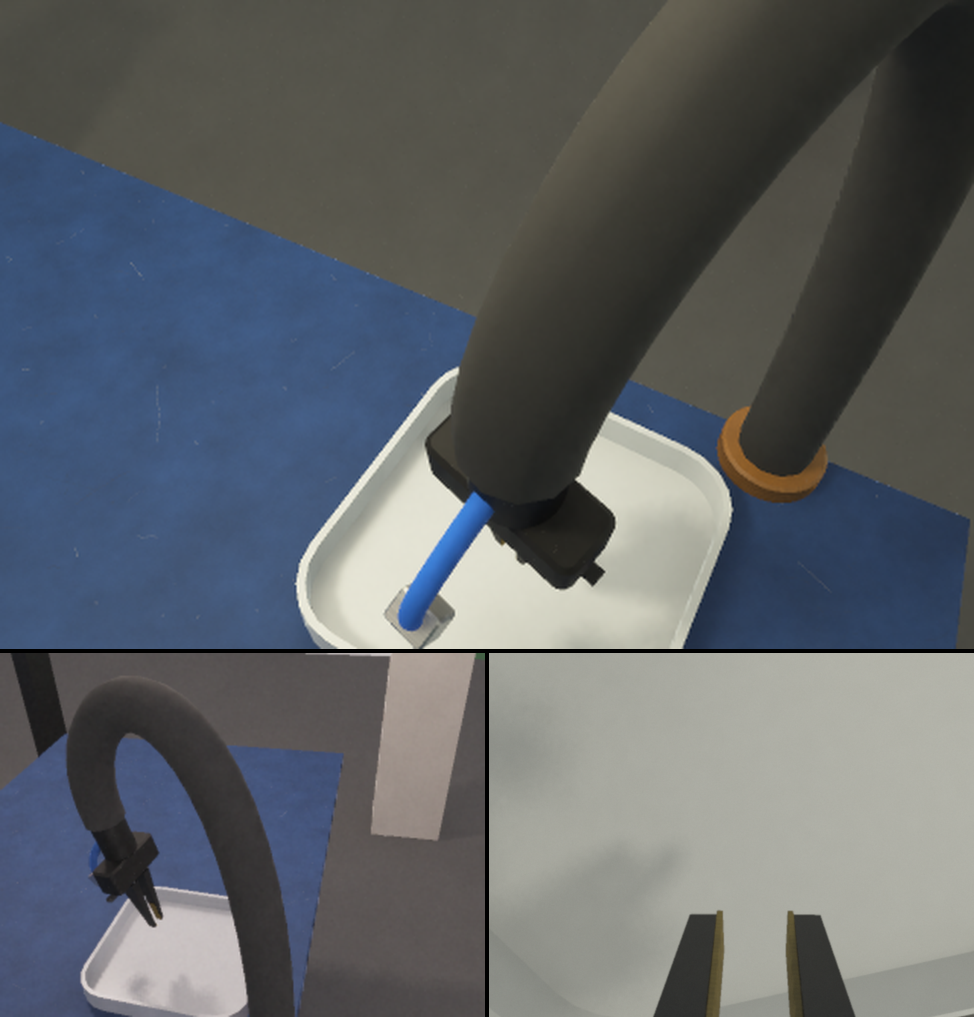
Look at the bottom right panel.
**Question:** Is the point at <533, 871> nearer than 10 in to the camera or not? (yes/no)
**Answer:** yes

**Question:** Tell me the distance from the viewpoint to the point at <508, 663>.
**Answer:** 5.7 in

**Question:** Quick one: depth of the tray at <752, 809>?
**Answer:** 7.4 in

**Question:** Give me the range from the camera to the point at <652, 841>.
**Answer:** 7.7 in

